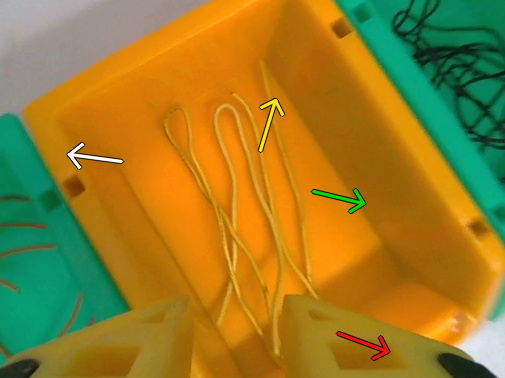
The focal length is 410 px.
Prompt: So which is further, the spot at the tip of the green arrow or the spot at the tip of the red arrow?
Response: the spot at the tip of the green arrow

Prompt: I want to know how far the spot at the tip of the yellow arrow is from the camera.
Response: ~221mm

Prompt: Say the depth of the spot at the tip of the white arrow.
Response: ~134mm

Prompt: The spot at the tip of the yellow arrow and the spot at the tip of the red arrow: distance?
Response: ~168mm

